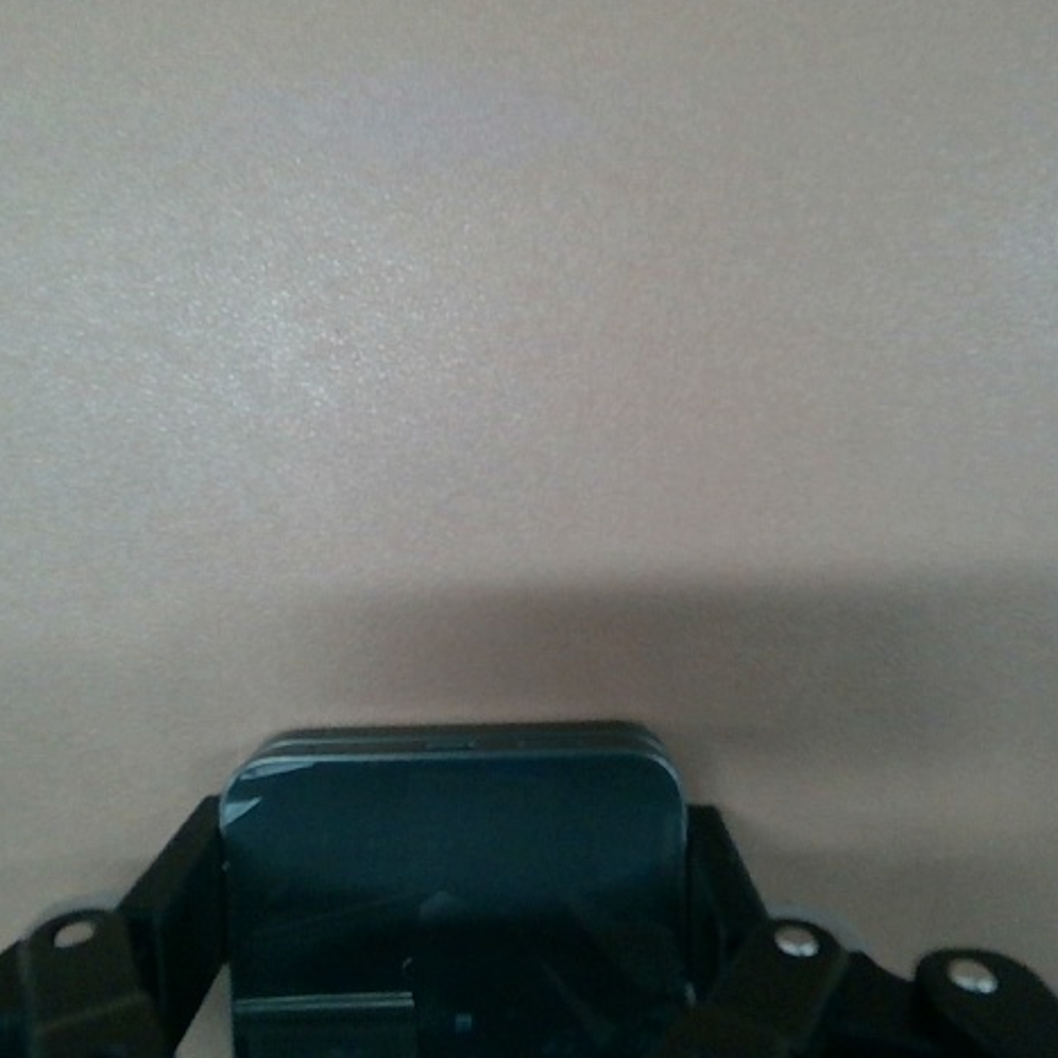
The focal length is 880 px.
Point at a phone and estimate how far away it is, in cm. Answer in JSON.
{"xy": [454, 889], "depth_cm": 13.3}
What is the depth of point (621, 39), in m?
0.146
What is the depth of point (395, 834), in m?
0.132
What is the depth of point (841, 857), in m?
0.148
